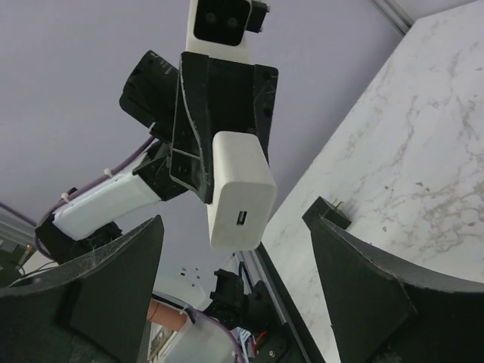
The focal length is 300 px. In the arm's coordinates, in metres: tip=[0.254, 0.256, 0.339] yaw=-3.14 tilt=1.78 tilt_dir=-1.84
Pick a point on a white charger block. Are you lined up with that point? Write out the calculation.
White charger block: at (239, 209)
Going straight down, the gripper lands: below the picture
Offset right in the picture ≈ -0.004 m
Offset up in the picture ≈ 0.019 m
Picture right, in the arm's axes = (cos(yaw), sin(yaw)) = (cos(-3.14), sin(-3.14)) = (-1.000, -0.002)
Picture up, in the arm's axes = (-sin(yaw), cos(yaw)) = (0.002, -1.000)
Move = offset right · picture right + offset up · picture up = -0.004 · (-1.000, -0.002) + 0.019 · (0.002, -1.000) = (0.004, -0.019) m
Goal = tip + move = (0.254, 0.256) + (0.004, -0.019) = (0.258, 0.237) m
Length of the move = √(0.004² + (-0.019)²) = 0.019 m
Lined up (within 0.02 m)? 0.019 < 0.02, so yes
